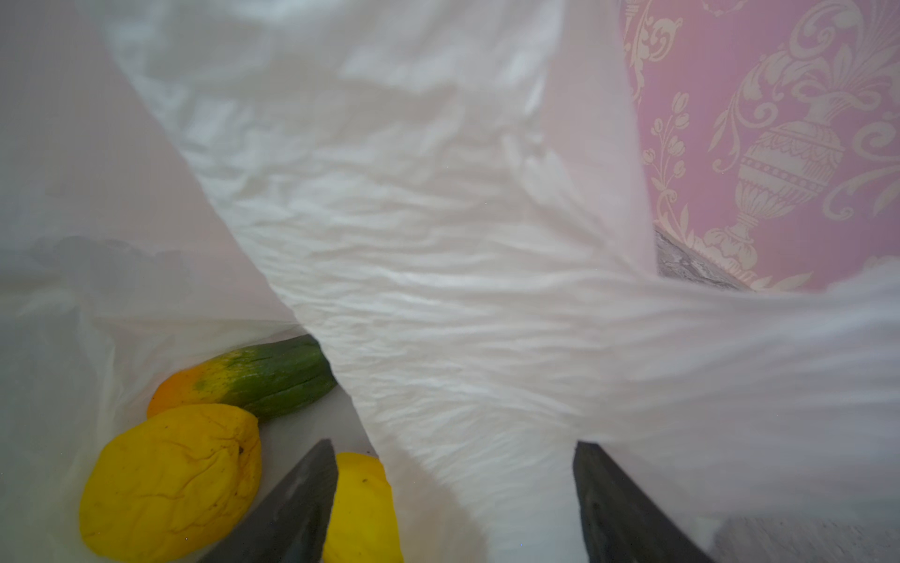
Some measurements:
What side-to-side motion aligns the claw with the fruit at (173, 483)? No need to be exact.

134 mm left

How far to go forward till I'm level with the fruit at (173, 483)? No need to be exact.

30 mm

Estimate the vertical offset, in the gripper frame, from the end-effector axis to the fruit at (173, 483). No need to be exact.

63 mm down

